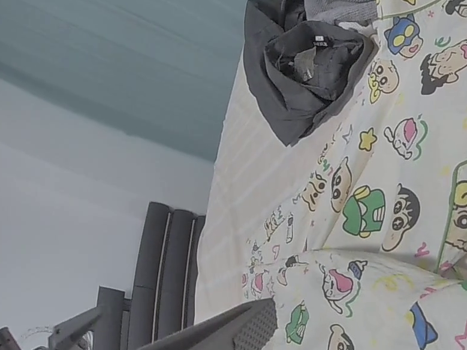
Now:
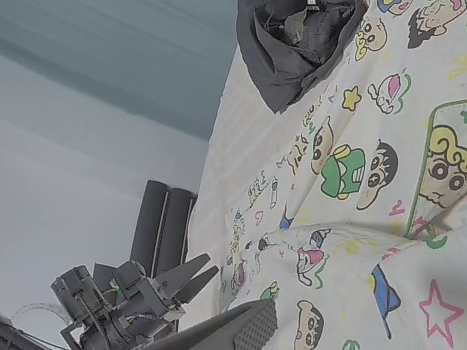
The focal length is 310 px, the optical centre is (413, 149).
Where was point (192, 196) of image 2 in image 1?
[195, 217]
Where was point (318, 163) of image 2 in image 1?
[338, 203]
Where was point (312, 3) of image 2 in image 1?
[320, 40]
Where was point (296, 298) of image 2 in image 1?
[325, 323]
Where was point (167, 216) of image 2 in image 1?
[170, 237]
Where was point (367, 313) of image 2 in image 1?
[401, 343]
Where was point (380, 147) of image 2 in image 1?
[402, 192]
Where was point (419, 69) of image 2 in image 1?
[435, 116]
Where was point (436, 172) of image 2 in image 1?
[461, 223]
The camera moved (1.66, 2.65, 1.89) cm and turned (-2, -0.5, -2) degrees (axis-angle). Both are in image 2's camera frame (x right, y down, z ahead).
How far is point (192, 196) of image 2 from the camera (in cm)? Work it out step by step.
Same point in image 1: (195, 217)
Lens distortion: too large to triangulate
Depth by eye ≈ 195.7 cm
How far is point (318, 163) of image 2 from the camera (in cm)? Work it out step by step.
Same point in image 1: (338, 203)
Lens distortion: small
Without the rotation = (338, 203) rotated by (2, 0.5, 2) degrees = (340, 189)
Disparity in y = 189 - 163 = 26 px
Pixels from centre = 189 - 149 = 40 px
Depth = (focal length · move down - pixels from centre · move ahead) / disparity = (310 · 2.65 - 40 · 1.89) / 26 = (821.5 - 75.6) / 26 = 745.9 / 26 = 28.7 cm
